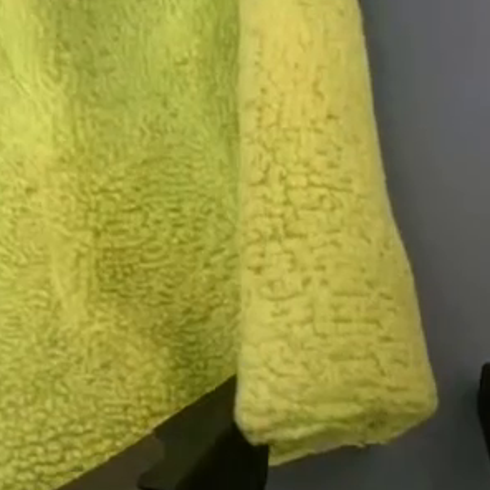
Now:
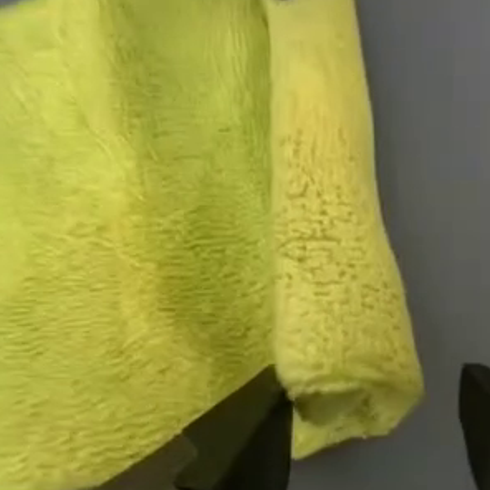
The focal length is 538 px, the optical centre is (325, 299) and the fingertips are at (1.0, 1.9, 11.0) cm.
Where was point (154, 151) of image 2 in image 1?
[90, 91]
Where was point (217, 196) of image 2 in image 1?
[171, 144]
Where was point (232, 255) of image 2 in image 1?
[191, 216]
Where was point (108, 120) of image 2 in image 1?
[32, 55]
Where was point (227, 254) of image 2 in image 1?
[184, 214]
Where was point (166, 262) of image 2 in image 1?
[105, 229]
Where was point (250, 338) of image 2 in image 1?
[214, 320]
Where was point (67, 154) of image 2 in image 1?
out of view
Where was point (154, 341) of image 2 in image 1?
[95, 328]
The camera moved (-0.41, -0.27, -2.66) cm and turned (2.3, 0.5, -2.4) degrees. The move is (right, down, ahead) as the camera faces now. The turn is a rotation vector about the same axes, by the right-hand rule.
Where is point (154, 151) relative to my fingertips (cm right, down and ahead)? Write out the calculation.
In image 1: (90, 91)
Lens distortion: small
Without the rotation = (90, 91) rotated by (-2.3, -0.5, 2.4) degrees = (96, 105)
Parallax in x = 96 - 154 = -58 px
Pixels from centre = 96 - 325 = -229 px
Depth = (focal length · move right - pixels from centre · move ahead) / parallax = (538 · (-0.41) - (-229) · (-2.66)) / (-58) = (-220.58 - 609.14) / (-58) = -829.72 / (-58) = 14.3 cm
Right of the camera = (x - centre x) · depth / focal length = (154 - 325) · 14.3 / 538 = -4.5 cm
Down from the camera = (y - centre y) · depth / focal length = (151 - 299) · 14.3 / 538 = -3.9 cm
From the fingertips = (right, down, depth) - fingertips = (-4.5, -3.9, 14.3) - (1.0, 1.9, 11.0) = (-5.5, -5.8, 3.3) cm
If I closed now, would that point be between the fingertips? no
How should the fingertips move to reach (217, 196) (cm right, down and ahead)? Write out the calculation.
In image 1: (171, 144)
Lens distortion: small
Without the rotation = (171, 144) rotated by (-2.3, -0.5, 2.4) degrees = (174, 160)
Parallax in x = 174 - 217 = -43 px
Pixels from centre = 174 - 325 = -151 px
Depth = (focal length · move right - pixels from centre · move ahead) / parallax = (538 · (-0.41) - (-151) · (-2.66)) / (-43) = (-220.58 - 401.66) / (-43) = -622.24 / (-43) = 14.5 cm
Right of the camera = (x - centre x) · depth / focal length = (217 - 325) · 14.5 / 538 = -2.9 cm
Down from the camera = (y - centre y) · depth / focal length = (196 - 299) · 14.5 / 538 = -2.8 cm
From the fingertips = (right, down, depth) - fingertips = (-2.9, -2.8, 14.5) - (1.0, 1.9, 11.0) = (-3.9, -4.7, 3.5) cm
If I closed now, would that point be between the fingertips? no
